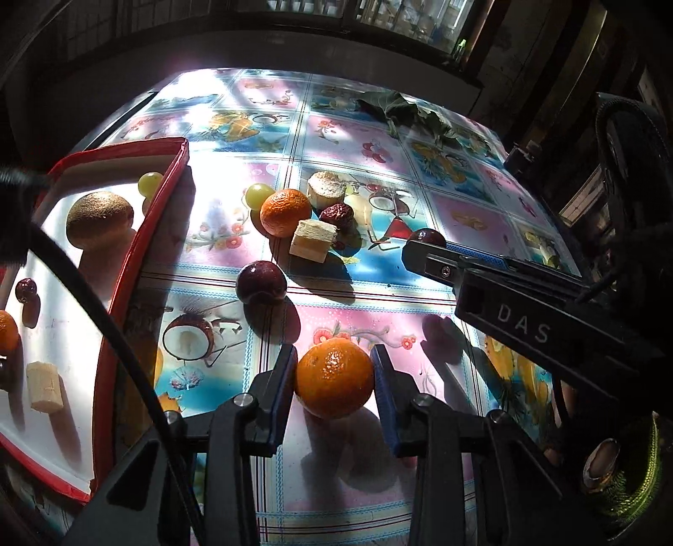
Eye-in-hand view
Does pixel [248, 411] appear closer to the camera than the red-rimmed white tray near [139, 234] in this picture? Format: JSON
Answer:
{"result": true}
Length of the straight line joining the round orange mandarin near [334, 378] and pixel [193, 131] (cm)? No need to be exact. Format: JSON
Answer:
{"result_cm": 33}
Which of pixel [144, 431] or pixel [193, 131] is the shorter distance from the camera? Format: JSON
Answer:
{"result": "pixel [144, 431]"}
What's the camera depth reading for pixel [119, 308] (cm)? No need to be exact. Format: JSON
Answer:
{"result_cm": 11}
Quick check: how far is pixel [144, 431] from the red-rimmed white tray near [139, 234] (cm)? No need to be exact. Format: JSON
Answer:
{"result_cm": 12}
